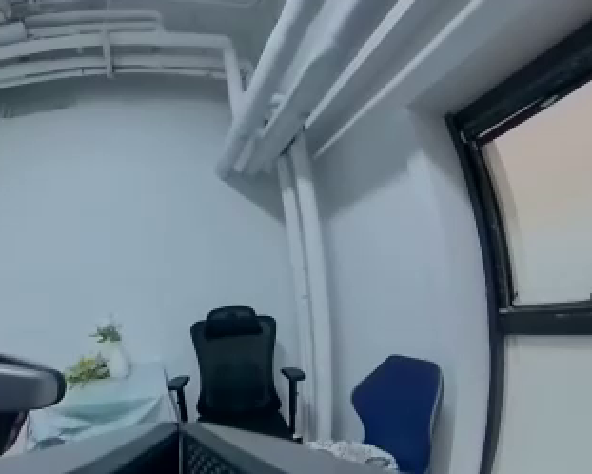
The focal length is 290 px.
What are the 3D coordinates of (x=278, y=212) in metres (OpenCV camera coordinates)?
(-0.120, -0.182, 2.182)

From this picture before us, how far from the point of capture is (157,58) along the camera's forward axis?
170.4 centimetres

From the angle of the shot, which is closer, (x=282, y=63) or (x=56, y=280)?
(x=282, y=63)

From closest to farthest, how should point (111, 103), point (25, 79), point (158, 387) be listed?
point (158, 387), point (25, 79), point (111, 103)

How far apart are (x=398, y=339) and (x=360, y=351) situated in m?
0.290

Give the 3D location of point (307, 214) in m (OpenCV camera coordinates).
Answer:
(0.063, -0.124, 1.646)

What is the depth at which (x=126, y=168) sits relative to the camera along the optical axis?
1727 mm

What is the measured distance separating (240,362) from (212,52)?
2.100 metres

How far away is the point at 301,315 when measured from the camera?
5.432ft

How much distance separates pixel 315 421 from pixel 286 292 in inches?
34.79

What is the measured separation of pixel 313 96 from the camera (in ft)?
4.509

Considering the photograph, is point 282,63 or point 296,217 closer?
point 282,63

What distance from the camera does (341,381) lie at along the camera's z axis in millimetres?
1687

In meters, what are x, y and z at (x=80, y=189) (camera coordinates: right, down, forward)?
(-1.365, -0.377, 1.541)

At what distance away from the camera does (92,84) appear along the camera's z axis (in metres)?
1.754

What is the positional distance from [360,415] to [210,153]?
1.871m

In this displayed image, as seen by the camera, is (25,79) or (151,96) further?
(151,96)

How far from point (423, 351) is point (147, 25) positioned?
7.849 ft

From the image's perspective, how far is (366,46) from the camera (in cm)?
124.2

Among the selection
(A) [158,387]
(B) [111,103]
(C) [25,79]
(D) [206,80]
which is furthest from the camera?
(D) [206,80]

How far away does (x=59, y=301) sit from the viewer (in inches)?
51.48

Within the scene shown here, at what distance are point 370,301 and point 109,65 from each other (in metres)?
2.124

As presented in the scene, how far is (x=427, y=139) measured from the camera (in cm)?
127.1
